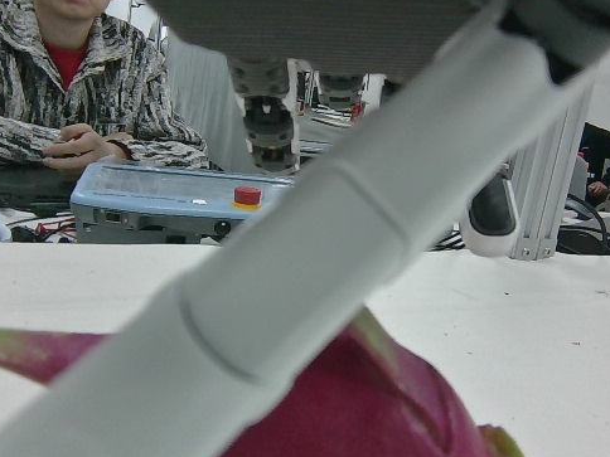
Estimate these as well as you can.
A straight line from the seated person at (28, 54) to the fruit at (357, 445) would be 1160 millimetres long.
Between the fruit at (357, 445) and pixel (222, 256), the one more in the foreground is pixel (222, 256).
The picture puts the seated person at (28, 54) at a depth of 1092 millimetres.
The distance from the camera to pixel (241, 409) is 68 millimetres.
Pixel (204, 159) appears at a camera distance of 1214 millimetres.
